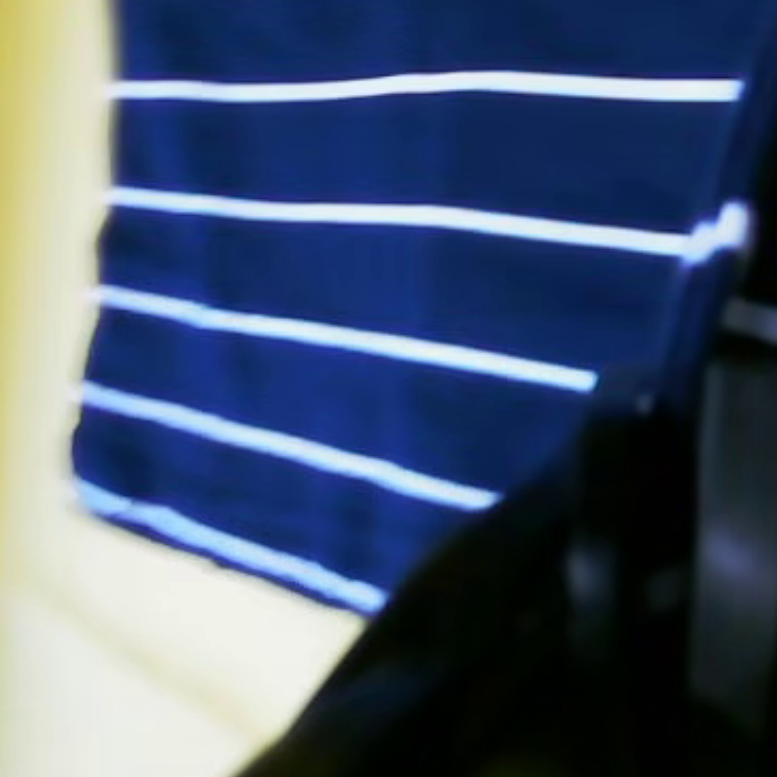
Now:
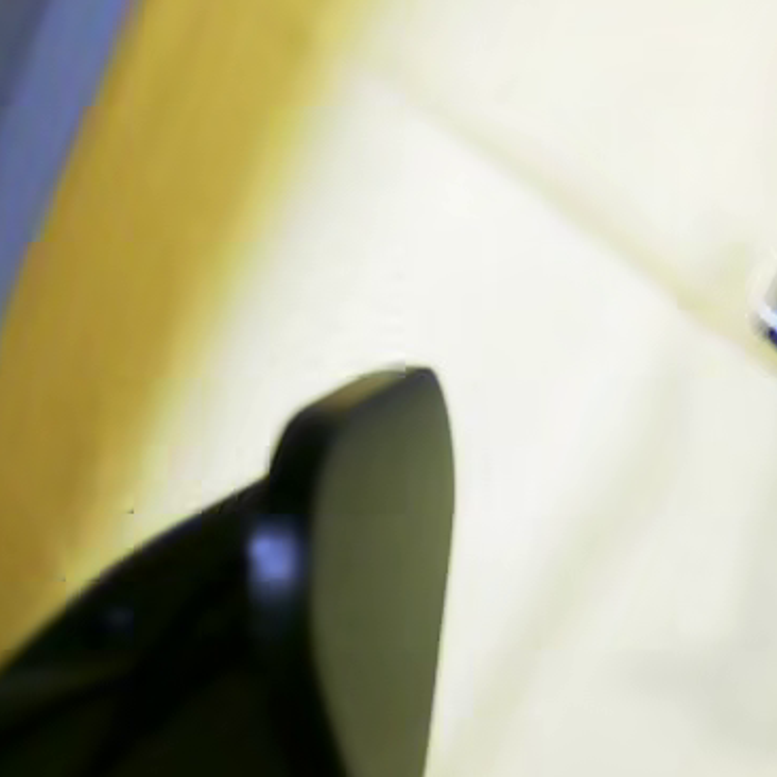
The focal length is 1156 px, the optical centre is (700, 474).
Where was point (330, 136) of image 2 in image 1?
[2, 665]
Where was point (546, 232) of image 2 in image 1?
[204, 733]
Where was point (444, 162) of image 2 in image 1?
[98, 671]
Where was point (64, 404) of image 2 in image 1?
out of view
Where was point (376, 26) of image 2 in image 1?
[2, 536]
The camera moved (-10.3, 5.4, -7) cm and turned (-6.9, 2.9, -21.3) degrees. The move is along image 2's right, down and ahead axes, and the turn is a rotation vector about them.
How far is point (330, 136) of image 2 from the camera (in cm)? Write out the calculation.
Same point in image 1: (2, 665)
Lens distortion: small
Without the rotation = (2, 665) rotated by (6.9, -2.9, 21.3) degrees = (-77, 246)
Disparity in x = -77 − 330 = -407 px
Pixels from centre = -77 − 700 = -777 px
Depth = (focal length × move right − pixels from centre × move ahead) ÷ disparity = (1156 × (-10.3) − (-777) × (-7)) ÷ (-407) = (-11906.8 − 5439) ÷ (-407) = -17345.8 ÷ (-407) = 42.6 cm
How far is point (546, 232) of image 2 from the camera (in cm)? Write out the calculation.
Same point in image 1: (204, 733)
Lens distortion: small
Without the rotation = (204, 733) rotated by (6.9, -2.9, 21.3) degrees = (104, 388)
Disparity in x = 104 − 546 = -442 px
Pixels from centre = 104 − 700 = -596 px
Depth = (focal length × move right − pixels from centre × move ahead) ÷ disparity = (1156 × (-10.3) − (-596) × (-7)) ÷ (-442) = (-11906.8 − 4172) ÷ (-442) = -16078.8 ÷ (-442) = 36.4 cm
